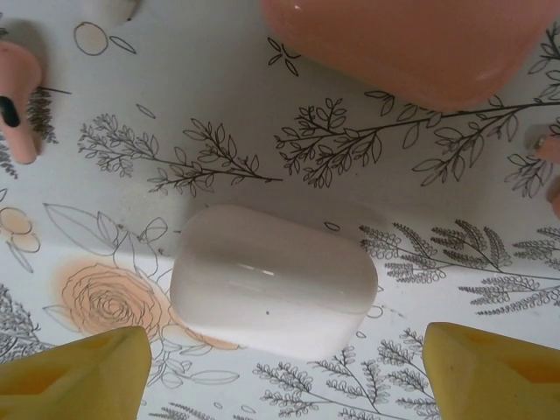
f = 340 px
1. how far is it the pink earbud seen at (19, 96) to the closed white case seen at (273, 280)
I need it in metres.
Roughly 0.079 metres in a straight line.
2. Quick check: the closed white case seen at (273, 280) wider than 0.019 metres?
yes
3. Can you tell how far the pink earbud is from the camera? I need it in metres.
The pink earbud sits about 0.084 metres away.
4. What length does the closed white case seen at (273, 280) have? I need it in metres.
I'd guess 0.057 metres.
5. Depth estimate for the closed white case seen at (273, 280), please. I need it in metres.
Roughly 0.094 metres from the viewpoint.
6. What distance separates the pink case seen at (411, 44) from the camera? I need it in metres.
0.068 metres or so.
